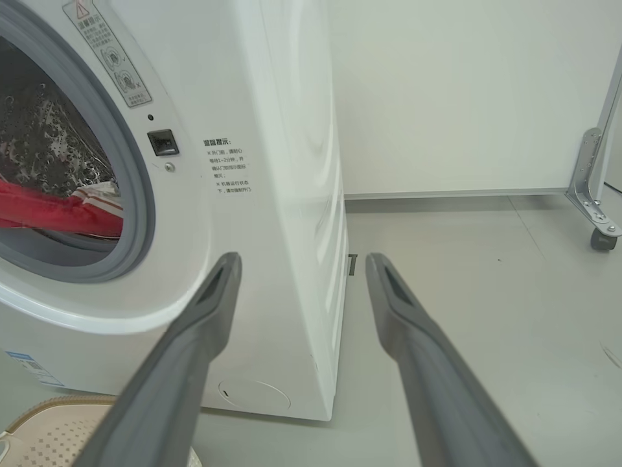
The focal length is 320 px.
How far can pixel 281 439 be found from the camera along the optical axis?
0.499 meters

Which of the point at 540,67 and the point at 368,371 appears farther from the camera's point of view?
the point at 540,67

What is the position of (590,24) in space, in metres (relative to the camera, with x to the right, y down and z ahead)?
(0.585, -0.436, 0.696)

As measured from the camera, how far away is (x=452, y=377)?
6.6 centimetres

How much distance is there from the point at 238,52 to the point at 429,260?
734 millimetres

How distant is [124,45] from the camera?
8.97 inches

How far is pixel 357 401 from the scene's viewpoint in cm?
54.3

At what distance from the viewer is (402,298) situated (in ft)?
0.309

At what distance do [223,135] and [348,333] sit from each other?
53.3 centimetres

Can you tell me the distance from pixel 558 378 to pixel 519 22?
28.20 inches

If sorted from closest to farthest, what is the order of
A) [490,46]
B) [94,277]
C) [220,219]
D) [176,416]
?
[176,416] → [220,219] → [94,277] → [490,46]

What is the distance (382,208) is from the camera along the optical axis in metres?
1.074

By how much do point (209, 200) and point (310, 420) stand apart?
17.17 inches

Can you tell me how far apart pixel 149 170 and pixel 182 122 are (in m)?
0.077

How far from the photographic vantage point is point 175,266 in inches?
14.03

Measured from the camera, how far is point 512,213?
3.127 feet

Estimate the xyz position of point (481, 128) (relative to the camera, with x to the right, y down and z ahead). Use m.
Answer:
(0.423, -0.264, 0.839)

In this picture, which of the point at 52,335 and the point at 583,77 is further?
the point at 583,77

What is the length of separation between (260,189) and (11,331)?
544 mm

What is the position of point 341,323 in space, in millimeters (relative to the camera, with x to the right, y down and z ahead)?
(63, 195, 690)

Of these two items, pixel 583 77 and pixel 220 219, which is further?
pixel 583 77

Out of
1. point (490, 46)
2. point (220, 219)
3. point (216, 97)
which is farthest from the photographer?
point (490, 46)

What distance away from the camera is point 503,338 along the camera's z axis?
618 millimetres
